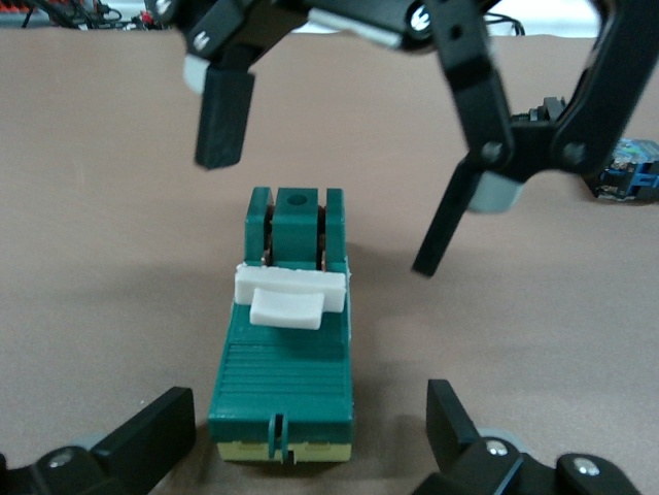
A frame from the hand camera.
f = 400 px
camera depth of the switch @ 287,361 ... 13cm
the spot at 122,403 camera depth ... 15cm
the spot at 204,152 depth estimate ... 16cm
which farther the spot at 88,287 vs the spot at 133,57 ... the spot at 133,57
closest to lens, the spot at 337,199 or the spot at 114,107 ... the spot at 337,199
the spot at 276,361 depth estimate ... 13cm
